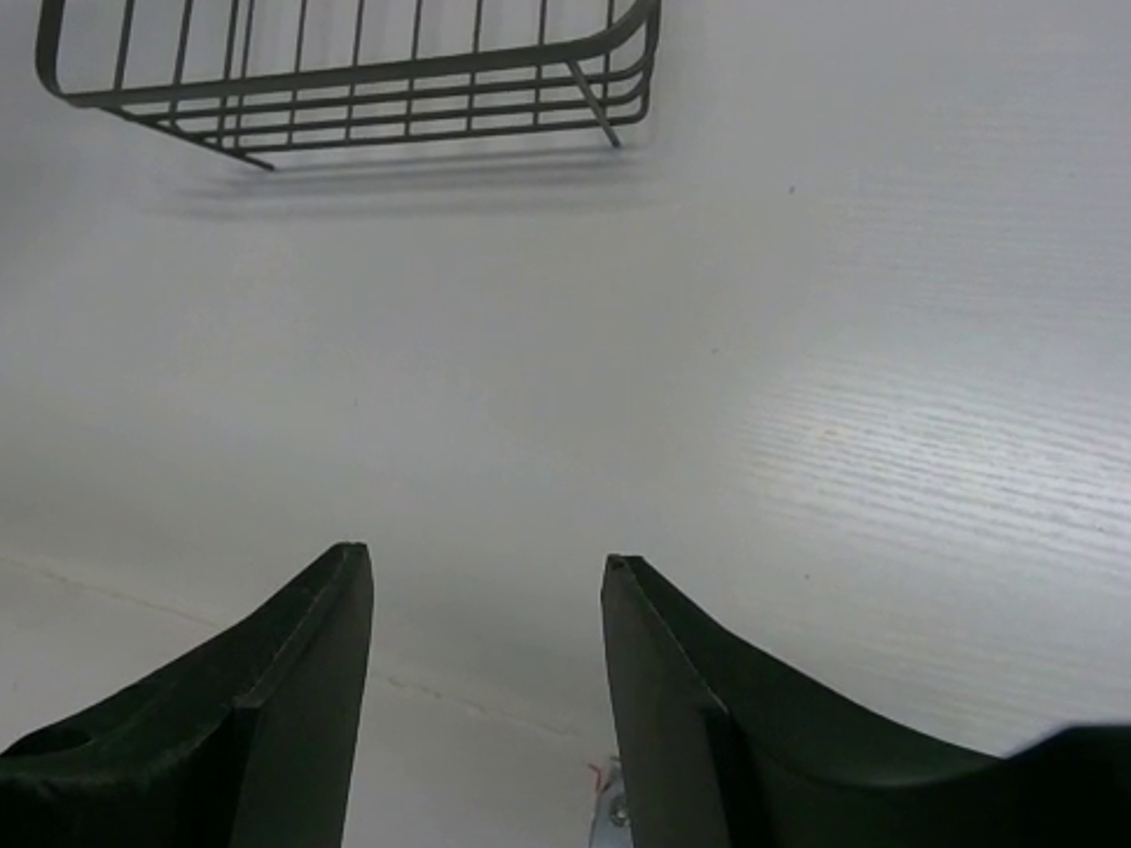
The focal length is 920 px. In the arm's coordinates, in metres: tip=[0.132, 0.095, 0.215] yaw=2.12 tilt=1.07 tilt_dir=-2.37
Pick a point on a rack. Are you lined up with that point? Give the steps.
Rack: pixel (248, 10)
Spot straight below the gripper: (699, 586)
Error right in the picture: about -0.210 m
Error up in the picture: about 0.289 m
Picture right, in the arm's axes = (cos(yaw), sin(yaw)) = (cos(2.12), sin(2.12)) = (-0.522, 0.853)
Picture up, in the arm's axes = (-sin(yaw), cos(yaw)) = (-0.853, -0.522)
Move = error right * picture right + error up * picture up = -0.210 * (-0.522, 0.853) + 0.289 * (-0.853, -0.522) = (-0.137, -0.330) m
Goal = tip + move = (0.132, 0.095) + (-0.137, -0.330) = (-0.005, -0.235) m
Length of the move = sqrt((-0.137)^2 + (-0.330)^2) = 0.357 m
Lined up (within 0.02 m)? 0.357 >= 0.02, so no
